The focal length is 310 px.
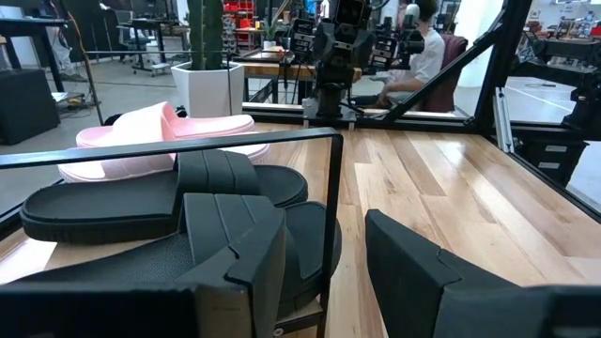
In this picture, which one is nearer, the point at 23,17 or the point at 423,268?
the point at 423,268

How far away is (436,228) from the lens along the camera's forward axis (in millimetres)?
387

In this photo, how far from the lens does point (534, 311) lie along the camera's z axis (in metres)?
0.039

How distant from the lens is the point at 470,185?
496mm

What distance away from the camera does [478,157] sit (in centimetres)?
60.5

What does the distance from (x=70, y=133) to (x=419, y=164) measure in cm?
345.1

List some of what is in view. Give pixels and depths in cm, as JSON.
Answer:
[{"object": "black slides", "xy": [169, 203], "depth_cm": 28.9}]

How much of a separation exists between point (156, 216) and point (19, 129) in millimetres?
3374

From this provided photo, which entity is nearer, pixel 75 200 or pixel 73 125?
pixel 75 200

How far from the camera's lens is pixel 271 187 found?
0.299 metres

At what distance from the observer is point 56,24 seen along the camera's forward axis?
3351mm

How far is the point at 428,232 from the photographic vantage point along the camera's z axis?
14.96 inches

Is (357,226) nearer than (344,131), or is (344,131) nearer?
(357,226)

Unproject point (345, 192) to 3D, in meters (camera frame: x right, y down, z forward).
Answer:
(0.064, 0.032, 0.461)

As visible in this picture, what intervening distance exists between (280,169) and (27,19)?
4.335 meters

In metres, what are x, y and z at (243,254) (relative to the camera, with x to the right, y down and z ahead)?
(-0.014, 0.019, 0.070)

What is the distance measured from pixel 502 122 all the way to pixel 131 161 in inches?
28.08

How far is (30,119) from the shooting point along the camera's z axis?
276.1 cm
